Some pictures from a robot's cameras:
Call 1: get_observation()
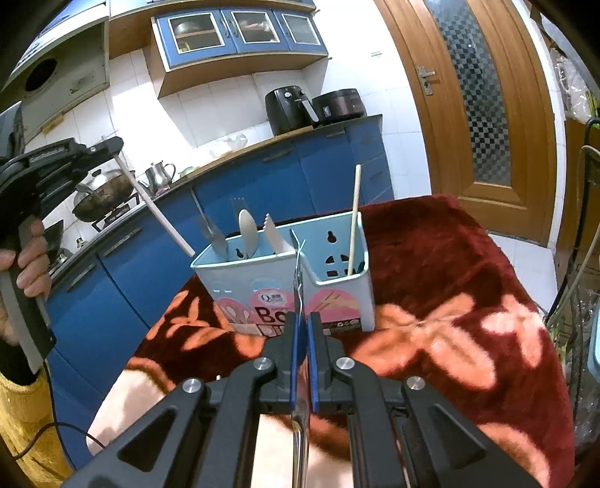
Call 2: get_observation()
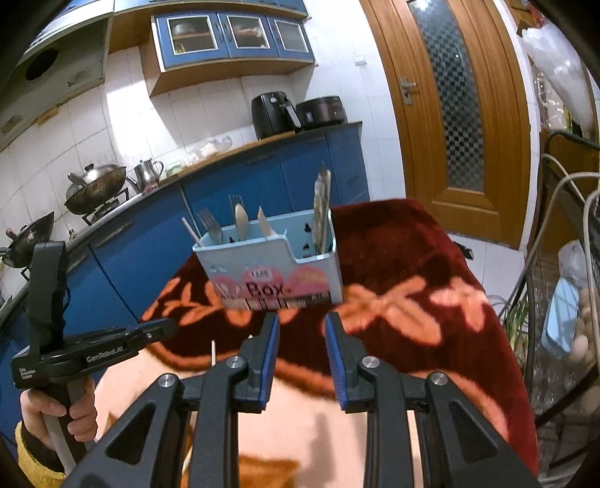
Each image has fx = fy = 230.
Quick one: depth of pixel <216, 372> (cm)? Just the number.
7.1
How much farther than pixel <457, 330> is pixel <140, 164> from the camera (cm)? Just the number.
65.5
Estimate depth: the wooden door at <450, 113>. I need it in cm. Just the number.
90.8
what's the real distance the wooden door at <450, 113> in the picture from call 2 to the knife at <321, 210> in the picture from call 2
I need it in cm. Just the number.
130.2
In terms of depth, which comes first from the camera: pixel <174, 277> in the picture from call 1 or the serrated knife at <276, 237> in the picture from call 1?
serrated knife at <276, 237> in the picture from call 1
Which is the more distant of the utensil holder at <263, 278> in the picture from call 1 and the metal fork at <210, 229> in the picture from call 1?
metal fork
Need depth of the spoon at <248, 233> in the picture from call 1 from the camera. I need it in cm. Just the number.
24.3
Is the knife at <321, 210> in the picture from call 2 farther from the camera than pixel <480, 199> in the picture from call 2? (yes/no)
No.
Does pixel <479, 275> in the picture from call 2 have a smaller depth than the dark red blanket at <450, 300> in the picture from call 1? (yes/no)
No.
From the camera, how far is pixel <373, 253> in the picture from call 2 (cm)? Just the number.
36.1
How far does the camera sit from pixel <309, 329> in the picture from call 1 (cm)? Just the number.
10.5
